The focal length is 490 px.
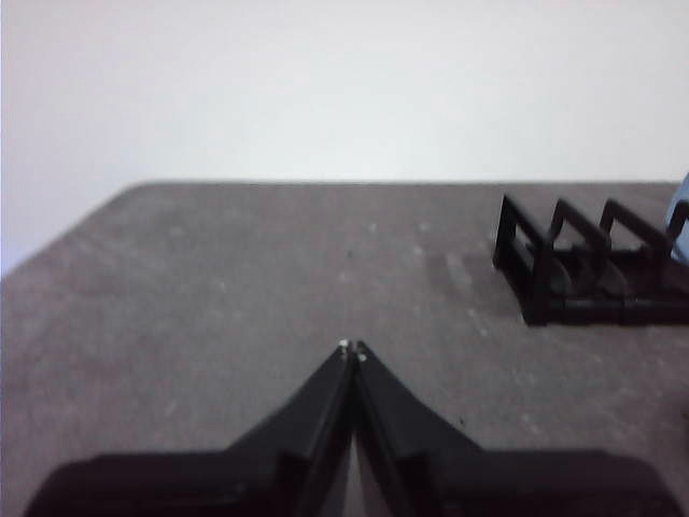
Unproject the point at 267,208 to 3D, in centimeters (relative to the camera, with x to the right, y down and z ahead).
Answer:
(-11.5, -6.9, 66.0)

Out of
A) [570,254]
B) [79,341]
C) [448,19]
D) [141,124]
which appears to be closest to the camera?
[79,341]

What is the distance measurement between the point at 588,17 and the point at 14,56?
2.628 feet

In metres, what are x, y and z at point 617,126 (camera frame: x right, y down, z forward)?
(0.408, -0.205, 0.756)

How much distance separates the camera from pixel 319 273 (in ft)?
1.614

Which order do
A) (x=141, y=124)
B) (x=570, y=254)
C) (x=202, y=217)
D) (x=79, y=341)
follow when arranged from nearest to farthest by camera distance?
1. (x=79, y=341)
2. (x=570, y=254)
3. (x=202, y=217)
4. (x=141, y=124)

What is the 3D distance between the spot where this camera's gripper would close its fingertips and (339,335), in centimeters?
26.5

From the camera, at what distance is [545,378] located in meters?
0.350

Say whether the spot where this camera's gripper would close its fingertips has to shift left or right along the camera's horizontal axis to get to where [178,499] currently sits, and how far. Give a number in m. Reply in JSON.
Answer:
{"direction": "left", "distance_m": 0.018}

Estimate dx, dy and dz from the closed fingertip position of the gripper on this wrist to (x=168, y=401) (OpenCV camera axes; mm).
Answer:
(-122, 68, 195)

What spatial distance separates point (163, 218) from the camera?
2.051 feet

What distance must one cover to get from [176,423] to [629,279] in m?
0.407

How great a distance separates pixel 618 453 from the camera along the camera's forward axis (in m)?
0.290

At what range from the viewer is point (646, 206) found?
27.10 inches

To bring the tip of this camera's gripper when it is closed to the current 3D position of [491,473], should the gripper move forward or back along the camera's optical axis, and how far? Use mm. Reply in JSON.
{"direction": "back", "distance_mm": 78}

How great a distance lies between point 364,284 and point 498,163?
0.414m

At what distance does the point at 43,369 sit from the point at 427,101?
59.1cm

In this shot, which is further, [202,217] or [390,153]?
[390,153]

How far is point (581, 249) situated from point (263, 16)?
511 millimetres

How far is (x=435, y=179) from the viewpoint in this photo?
2.553 ft

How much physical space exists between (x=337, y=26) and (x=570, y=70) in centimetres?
34.2

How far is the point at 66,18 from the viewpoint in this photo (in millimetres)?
664

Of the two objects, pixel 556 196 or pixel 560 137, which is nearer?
pixel 556 196

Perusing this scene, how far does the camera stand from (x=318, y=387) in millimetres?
102

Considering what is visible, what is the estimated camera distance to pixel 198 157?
2.472 ft

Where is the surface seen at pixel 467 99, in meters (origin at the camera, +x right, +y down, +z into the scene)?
(0.171, -0.237, 0.727)

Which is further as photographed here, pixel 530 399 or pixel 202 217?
pixel 202 217
